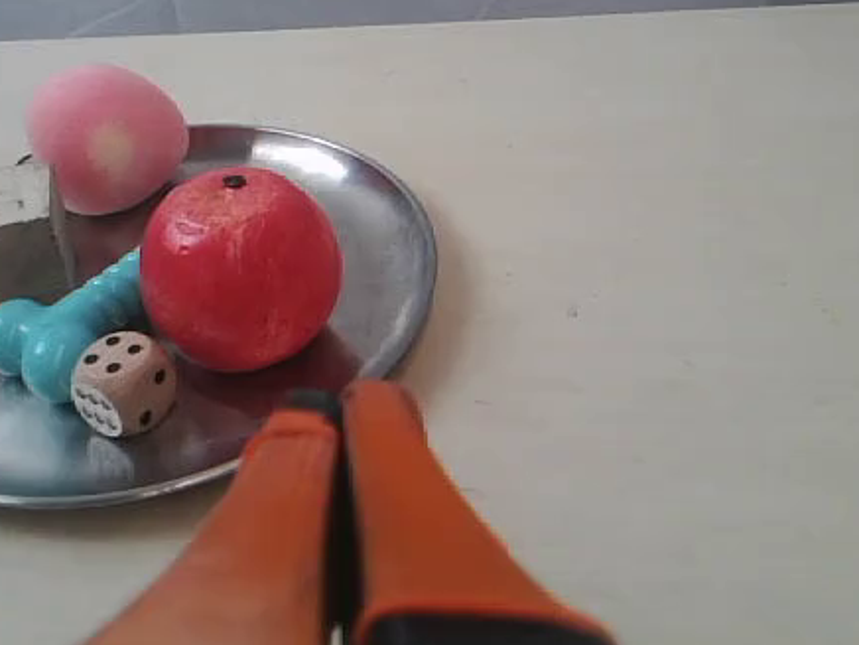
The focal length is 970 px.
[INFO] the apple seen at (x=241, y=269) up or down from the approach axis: down
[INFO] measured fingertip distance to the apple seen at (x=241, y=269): 0.24 m
